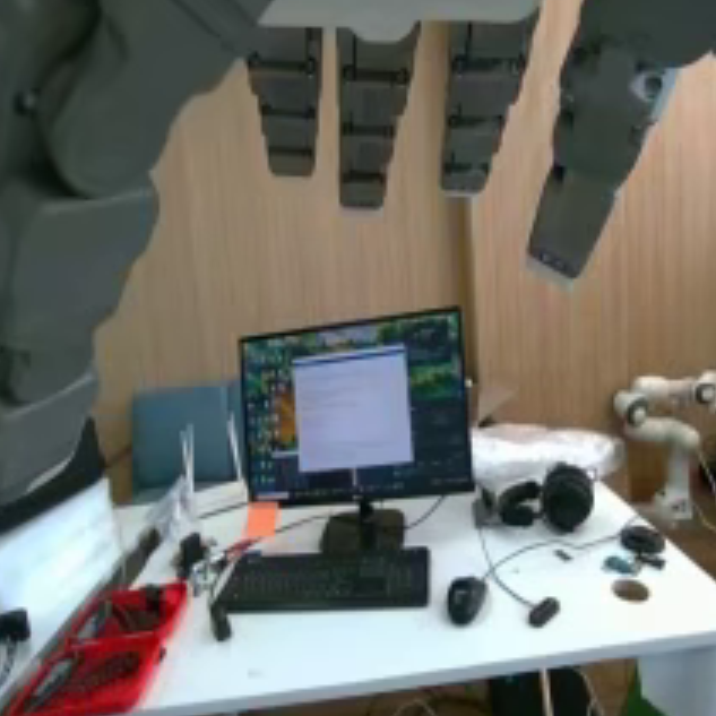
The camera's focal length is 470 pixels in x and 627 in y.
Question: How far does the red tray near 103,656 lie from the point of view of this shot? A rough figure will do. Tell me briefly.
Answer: Roughly 855mm from the viewpoint.

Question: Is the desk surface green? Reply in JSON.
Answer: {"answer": "no"}

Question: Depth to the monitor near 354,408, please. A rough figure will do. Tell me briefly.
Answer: Approximately 1103mm.

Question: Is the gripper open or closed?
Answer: Open, fingers extended

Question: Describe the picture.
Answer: A grey robot hand hangs over a cluttered white desk with a monitor, keyboard, mouse, headphones and red trays, in front of a wood-panelled wall.

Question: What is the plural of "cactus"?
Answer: Cacti or cactuses

